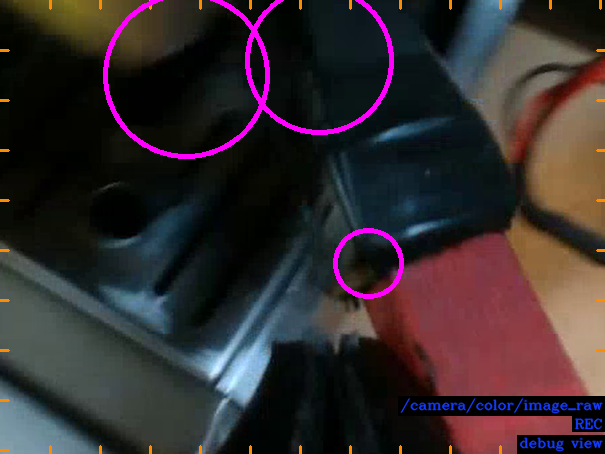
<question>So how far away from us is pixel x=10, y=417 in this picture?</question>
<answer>225mm</answer>
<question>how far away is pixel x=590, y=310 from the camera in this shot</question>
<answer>320mm</answer>
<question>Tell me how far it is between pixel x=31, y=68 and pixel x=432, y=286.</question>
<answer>197mm</answer>
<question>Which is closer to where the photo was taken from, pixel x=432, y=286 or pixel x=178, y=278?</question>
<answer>Pixel x=432, y=286</answer>
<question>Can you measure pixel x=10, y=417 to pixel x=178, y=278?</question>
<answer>60mm</answer>
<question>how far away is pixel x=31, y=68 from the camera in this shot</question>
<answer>265mm</answer>
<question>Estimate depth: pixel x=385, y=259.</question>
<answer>112mm</answer>
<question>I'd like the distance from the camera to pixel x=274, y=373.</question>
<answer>104mm</answer>
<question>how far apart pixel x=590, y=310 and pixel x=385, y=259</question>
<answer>234mm</answer>
